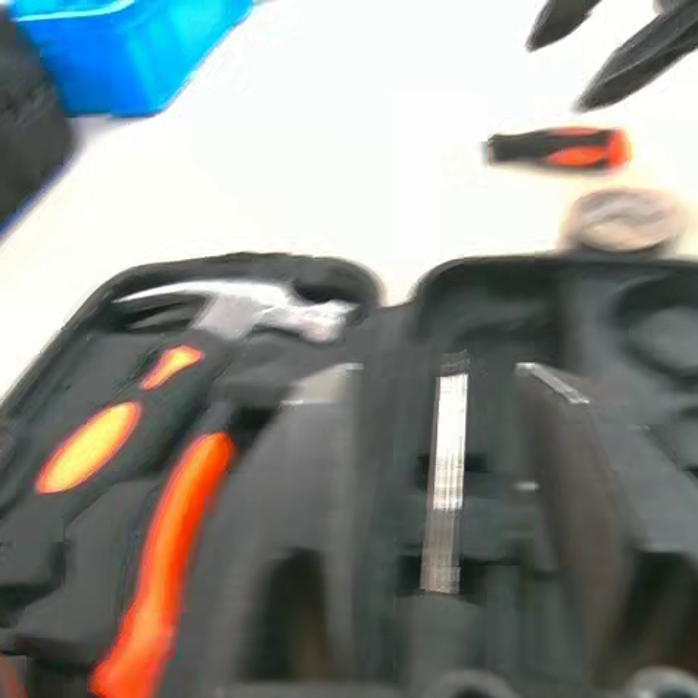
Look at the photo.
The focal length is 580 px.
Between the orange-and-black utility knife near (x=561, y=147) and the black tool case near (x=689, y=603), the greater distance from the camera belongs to the orange-and-black utility knife.
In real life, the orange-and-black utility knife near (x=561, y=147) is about 8.1 cm long.
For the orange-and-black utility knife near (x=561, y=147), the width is 2.2 cm.
